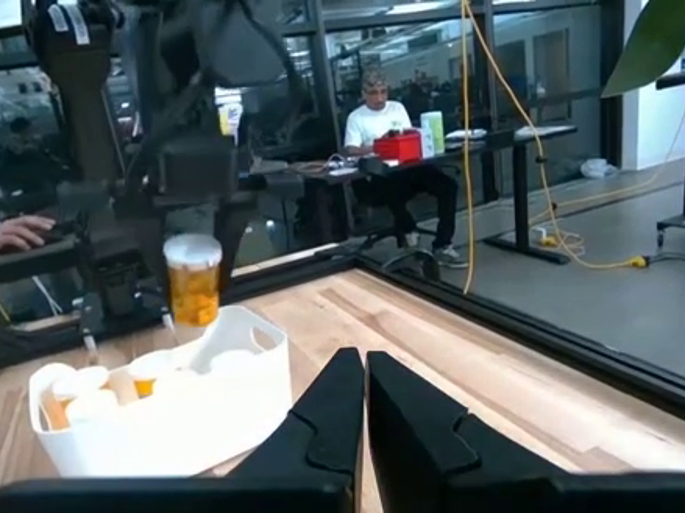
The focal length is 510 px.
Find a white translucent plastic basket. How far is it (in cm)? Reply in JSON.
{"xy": [212, 412], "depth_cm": 38.4}
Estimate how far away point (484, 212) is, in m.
3.669
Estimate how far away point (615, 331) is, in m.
2.120
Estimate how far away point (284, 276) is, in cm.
82.1
